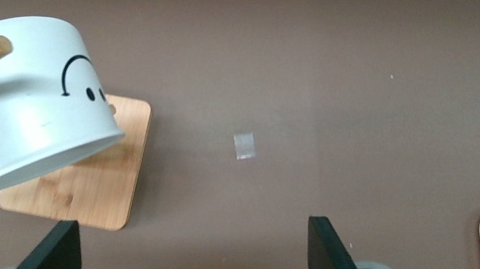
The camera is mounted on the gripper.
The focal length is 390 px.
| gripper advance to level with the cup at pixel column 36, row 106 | 5 cm. |
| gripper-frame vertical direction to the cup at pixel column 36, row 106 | Up. |
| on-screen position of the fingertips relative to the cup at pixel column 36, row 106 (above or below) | Below. |
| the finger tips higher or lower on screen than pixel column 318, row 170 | Lower. |
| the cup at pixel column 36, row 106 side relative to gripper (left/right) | Left. |
